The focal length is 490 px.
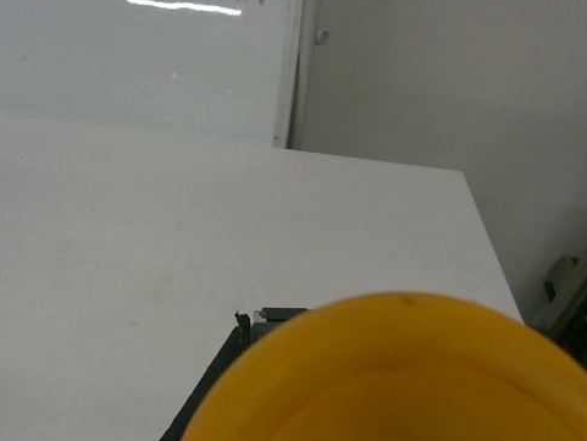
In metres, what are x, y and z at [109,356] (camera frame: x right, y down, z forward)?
(-0.149, 0.110, 0.390)

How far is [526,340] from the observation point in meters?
0.07

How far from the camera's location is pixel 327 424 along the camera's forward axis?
0.221ft

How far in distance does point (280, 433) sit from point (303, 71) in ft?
2.08

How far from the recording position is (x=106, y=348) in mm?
395

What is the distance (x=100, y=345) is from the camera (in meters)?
0.40

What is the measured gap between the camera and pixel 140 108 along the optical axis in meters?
0.69

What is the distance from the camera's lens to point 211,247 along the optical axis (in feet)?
1.66

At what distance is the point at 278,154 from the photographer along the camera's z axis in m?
0.66

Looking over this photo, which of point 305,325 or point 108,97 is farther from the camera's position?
point 108,97

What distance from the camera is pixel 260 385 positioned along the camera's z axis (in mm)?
68

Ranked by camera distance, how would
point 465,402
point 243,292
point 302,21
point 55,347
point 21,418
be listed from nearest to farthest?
point 465,402 < point 21,418 < point 55,347 < point 243,292 < point 302,21

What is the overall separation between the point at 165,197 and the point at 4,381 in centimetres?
26.0

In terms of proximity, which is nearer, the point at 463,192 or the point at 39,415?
the point at 39,415

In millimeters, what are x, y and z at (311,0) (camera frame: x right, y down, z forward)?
(23, -276, 623)

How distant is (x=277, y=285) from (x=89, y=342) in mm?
175

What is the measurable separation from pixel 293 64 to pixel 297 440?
63.3 centimetres
